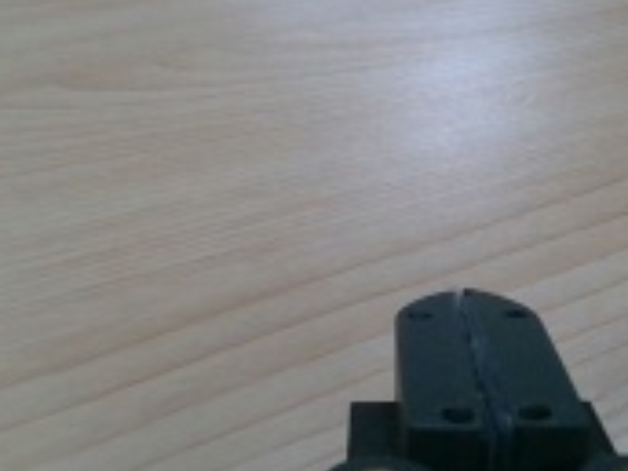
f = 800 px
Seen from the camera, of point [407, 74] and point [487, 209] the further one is point [407, 74].
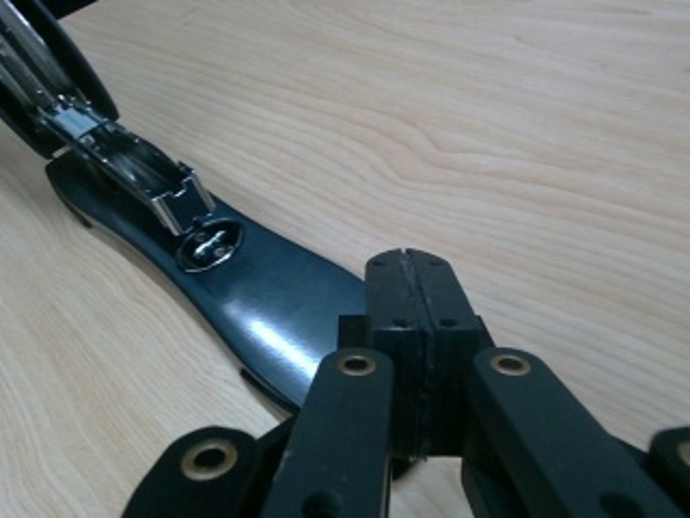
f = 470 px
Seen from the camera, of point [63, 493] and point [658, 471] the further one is point [63, 493].
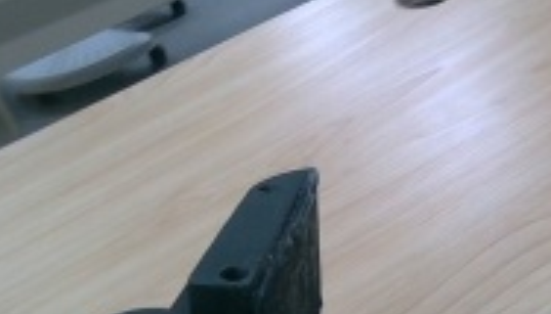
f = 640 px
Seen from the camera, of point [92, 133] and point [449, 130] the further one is point [92, 133].
